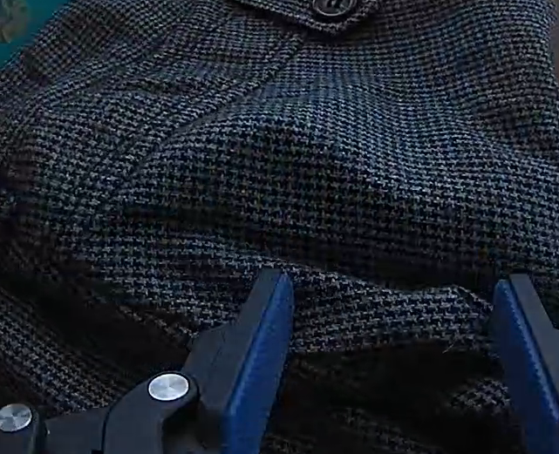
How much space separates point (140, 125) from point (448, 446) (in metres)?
0.11

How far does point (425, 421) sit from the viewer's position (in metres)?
0.11

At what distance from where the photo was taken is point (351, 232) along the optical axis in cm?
12.1

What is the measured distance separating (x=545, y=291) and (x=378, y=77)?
83 millimetres

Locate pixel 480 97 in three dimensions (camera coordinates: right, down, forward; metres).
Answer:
(0.057, -0.037, 0.143)

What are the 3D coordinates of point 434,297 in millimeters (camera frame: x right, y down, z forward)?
(31, 15, 106)

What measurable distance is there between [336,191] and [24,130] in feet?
0.28

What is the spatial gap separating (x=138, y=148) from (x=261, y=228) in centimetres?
3.9

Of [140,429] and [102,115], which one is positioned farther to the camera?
[102,115]

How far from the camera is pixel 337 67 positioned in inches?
6.59

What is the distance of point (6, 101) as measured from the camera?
15.6cm

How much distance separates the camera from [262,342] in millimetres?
93

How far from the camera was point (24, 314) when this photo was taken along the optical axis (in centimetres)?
13.1

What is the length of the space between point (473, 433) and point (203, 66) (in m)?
0.14

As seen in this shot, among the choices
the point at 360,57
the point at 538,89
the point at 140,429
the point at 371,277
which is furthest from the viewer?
the point at 360,57

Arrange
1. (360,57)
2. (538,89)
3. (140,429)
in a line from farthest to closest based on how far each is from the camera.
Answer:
(360,57) → (538,89) → (140,429)

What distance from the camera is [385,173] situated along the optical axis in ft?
0.41

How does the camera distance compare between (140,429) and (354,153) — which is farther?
(354,153)

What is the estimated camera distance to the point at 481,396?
10.0 cm

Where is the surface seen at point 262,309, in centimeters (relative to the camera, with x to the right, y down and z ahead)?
(-0.4, 1.5, 10.0)

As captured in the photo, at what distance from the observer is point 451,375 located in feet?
0.34

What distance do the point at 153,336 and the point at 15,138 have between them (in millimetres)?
66

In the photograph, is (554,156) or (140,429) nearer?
(140,429)
